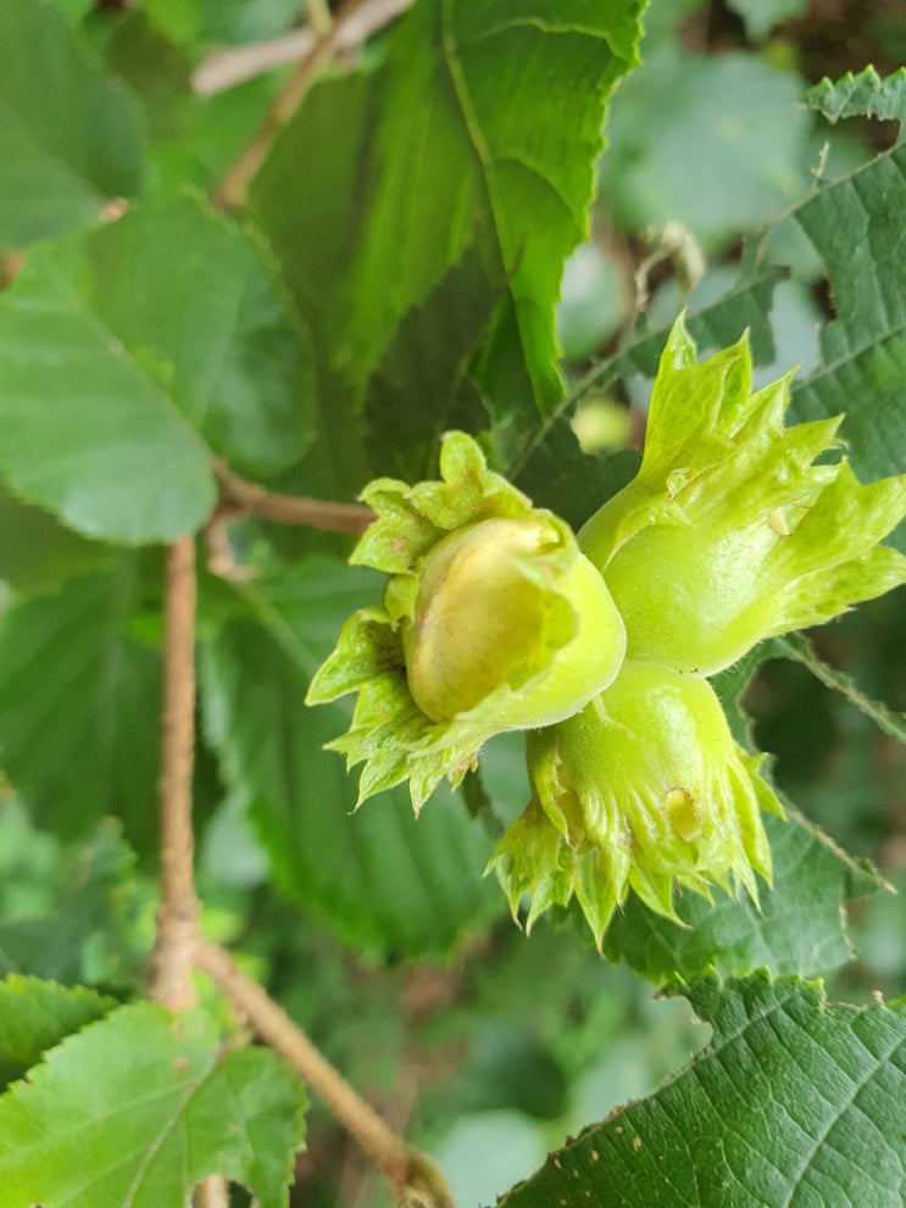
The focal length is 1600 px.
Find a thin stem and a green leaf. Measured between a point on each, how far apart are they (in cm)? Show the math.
Thin stem: pixel (176, 786), depth ≈ 18.9 cm
Green leaf: pixel (315, 783), depth ≈ 21.0 cm
Difference in the image plane ≈ 1.5 cm
Depth difference = 21.0 - 18.9 = 2.1 cm
Total distance = sqrt(difference in the image plane^2 + depth difference^2) = sqrt(1.5^2 + 2.1^2) = 2.6 cm
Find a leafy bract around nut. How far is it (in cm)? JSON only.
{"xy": [465, 627], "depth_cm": 12.8}
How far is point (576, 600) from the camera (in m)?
0.13
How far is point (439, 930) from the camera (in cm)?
21.4
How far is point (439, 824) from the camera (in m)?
0.21
